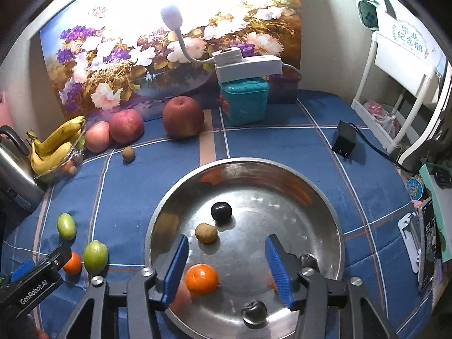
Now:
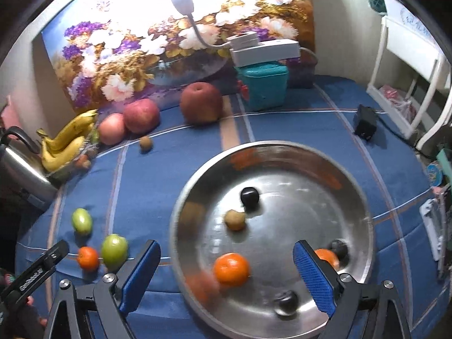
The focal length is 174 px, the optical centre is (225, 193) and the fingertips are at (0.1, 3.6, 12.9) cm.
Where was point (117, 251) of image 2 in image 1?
[98, 257]
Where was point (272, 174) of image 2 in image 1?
[246, 190]
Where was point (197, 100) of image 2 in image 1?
[178, 114]
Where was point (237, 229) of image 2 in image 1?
[208, 242]
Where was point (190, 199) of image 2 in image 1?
[165, 212]
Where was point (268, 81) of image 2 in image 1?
[248, 97]
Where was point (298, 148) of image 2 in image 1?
[271, 165]
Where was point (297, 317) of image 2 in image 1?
[266, 326]
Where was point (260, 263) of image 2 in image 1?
[229, 274]
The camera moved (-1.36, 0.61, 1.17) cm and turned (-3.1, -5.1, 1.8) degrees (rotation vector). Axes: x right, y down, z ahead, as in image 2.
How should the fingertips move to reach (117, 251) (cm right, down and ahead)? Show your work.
In image 1: (98, 257)
Lens distortion: too large to triangulate
Depth by eye ≈ 17.9 cm
Right of the camera ≈ -13.5 cm
Down from the camera ≈ 7.3 cm
From the fingertips = (right, down, depth) − fingertips = (-13.5, 7.3, 17.9) − (0.1, 3.6, 12.9) = (-13.6, 3.7, 5.0) cm
Between the fingers? no
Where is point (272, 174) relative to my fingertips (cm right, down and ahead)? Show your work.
In image 1: (246, 190)
Lens distortion: too large to triangulate
Depth by eye ≈ 22.2 cm
Right of the camera ≈ 6.2 cm
Down from the camera ≈ -2.5 cm
From the fingertips = (right, down, depth) − fingertips = (6.2, -2.5, 22.2) − (0.1, 3.6, 12.9) = (6.1, -6.1, 9.3) cm
Between the fingers? no
